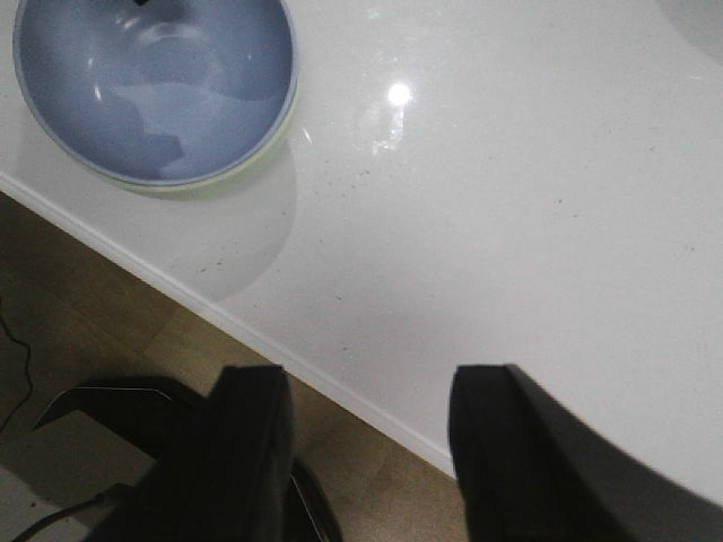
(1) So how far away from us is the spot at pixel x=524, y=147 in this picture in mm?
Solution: 348
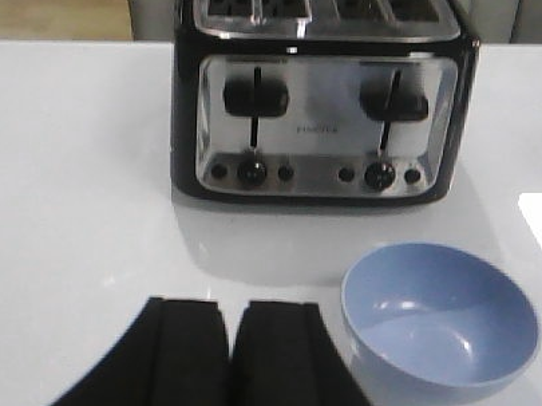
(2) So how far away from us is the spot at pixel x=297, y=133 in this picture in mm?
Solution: 574
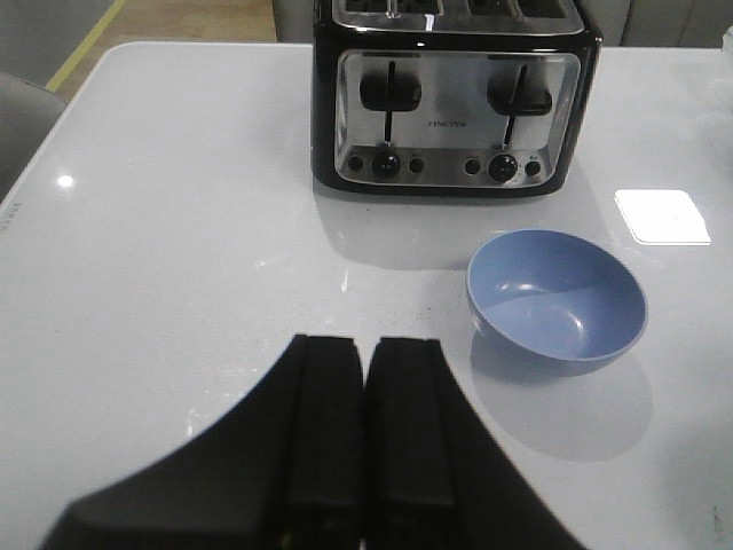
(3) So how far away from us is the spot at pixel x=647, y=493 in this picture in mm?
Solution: 378
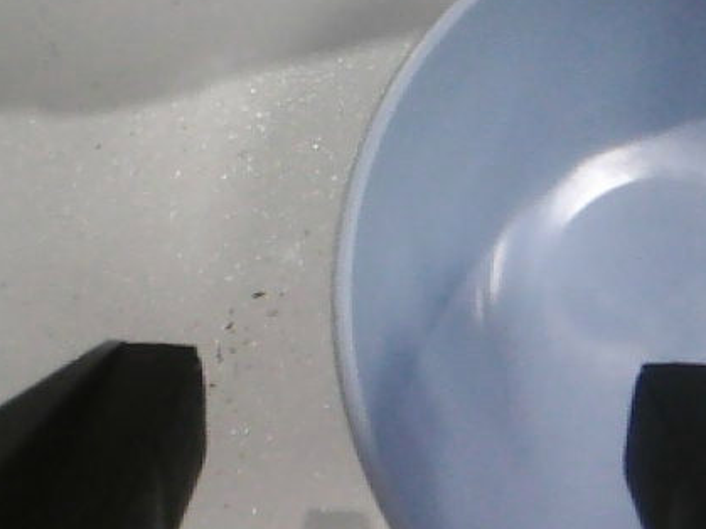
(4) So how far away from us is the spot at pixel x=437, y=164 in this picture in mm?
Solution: 159
